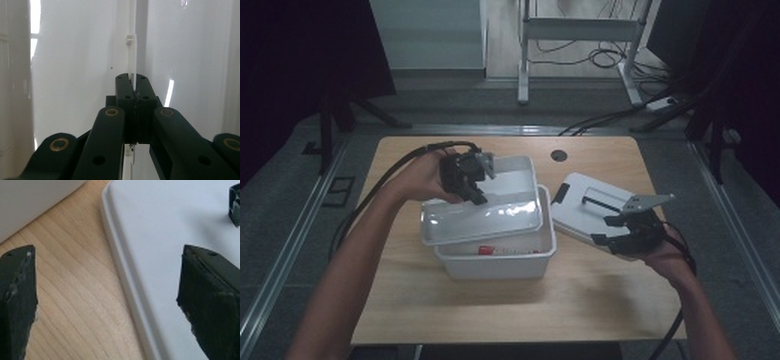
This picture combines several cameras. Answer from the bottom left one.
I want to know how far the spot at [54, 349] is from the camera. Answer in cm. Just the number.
20.0
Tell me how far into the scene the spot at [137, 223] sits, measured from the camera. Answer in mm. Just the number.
218
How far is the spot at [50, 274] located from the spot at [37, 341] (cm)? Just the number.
5.2
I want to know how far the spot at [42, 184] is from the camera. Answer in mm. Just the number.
210
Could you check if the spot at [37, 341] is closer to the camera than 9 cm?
No
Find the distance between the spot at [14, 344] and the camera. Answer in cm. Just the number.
7.4
